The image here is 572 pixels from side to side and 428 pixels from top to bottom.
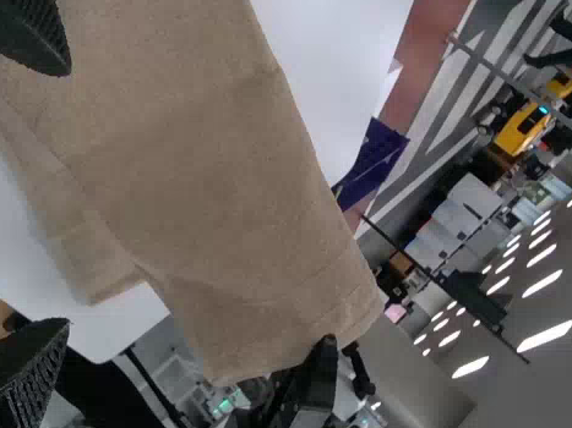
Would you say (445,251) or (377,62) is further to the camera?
(445,251)

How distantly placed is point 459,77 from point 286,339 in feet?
15.285

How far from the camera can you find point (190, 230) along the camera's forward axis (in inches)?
12.95

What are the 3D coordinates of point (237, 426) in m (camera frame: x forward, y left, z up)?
(0.430, 0.044, -0.188)

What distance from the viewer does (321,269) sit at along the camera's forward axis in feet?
1.148

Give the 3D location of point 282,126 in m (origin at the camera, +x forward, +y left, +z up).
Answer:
(0.315, 0.003, 0.058)

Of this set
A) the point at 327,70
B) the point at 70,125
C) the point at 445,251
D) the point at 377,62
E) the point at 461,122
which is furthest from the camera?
the point at 445,251

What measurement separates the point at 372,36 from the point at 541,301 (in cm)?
752.8

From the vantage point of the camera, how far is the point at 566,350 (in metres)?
5.478

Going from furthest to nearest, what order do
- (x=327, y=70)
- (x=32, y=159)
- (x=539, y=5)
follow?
(x=539, y=5) > (x=327, y=70) > (x=32, y=159)

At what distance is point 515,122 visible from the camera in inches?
264.23

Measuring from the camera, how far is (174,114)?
0.980 ft

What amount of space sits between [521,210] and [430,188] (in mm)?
2887

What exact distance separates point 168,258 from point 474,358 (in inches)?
311.78

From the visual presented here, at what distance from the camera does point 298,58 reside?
1.723ft

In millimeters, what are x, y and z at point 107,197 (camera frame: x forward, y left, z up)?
(311, 118, 11)

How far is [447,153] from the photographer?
6.828m

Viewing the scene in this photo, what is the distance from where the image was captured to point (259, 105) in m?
0.309

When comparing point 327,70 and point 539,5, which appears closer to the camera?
point 327,70

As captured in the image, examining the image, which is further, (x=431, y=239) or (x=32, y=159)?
(x=431, y=239)

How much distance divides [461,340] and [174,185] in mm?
8995

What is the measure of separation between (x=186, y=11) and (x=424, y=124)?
16.121 feet

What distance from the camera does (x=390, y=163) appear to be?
2.565 metres
